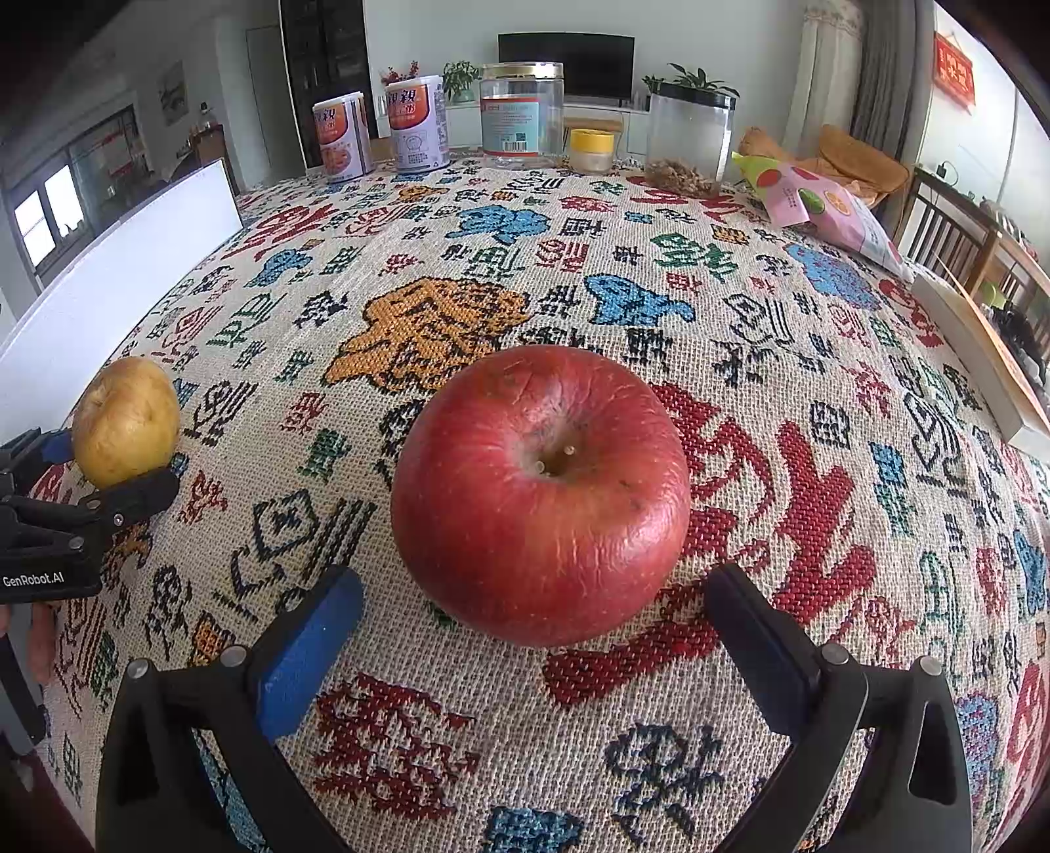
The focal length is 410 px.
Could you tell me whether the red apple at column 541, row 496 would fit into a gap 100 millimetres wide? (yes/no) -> yes
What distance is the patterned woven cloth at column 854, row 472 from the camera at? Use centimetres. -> Roughly 12.6 centimetres.
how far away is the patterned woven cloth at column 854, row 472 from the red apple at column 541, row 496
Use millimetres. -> Roughly 141 millimetres.
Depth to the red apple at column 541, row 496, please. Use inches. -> Somewhere near 2.9 inches.
